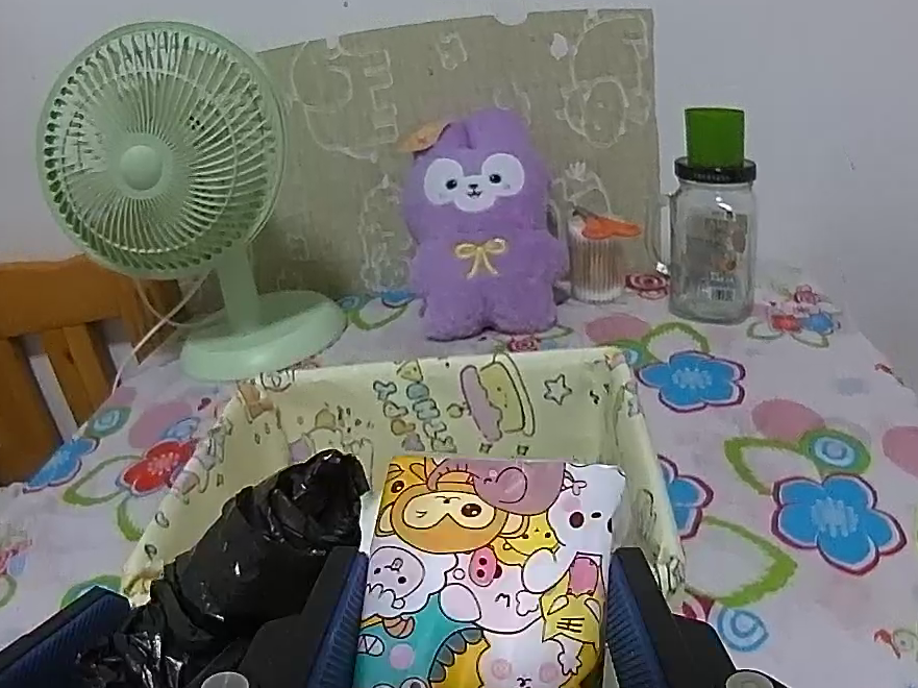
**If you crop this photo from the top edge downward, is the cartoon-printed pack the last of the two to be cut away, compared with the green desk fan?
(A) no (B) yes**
(B)

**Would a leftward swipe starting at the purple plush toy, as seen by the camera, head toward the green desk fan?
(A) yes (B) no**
(A)

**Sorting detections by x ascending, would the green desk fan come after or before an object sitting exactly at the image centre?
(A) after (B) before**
(B)

